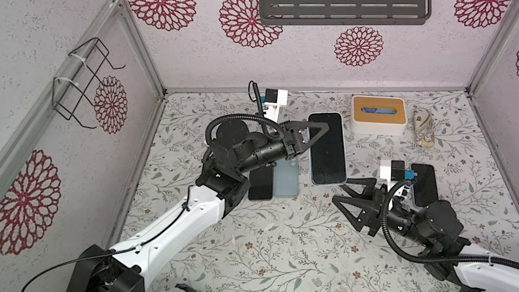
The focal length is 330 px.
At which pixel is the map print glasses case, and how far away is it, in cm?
(423, 122), 110.4 cm
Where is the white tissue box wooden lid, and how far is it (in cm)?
(373, 115), 112.4 cm
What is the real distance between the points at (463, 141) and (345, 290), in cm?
62.2
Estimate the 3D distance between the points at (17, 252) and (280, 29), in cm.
86.6
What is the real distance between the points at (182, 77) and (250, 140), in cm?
77.2
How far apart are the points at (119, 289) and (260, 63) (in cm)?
89.4
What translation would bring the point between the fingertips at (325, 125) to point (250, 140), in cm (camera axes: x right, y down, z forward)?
-14.0, 2.5, -9.7
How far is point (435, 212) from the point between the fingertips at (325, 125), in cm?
26.1
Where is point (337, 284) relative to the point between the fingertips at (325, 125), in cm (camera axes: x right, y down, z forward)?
3.7, 39.5, 13.5
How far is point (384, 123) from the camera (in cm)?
106.6
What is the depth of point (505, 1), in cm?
101.4
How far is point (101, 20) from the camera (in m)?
0.897
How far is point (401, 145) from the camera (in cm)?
108.7
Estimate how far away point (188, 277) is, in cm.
82.4
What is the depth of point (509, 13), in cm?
102.5
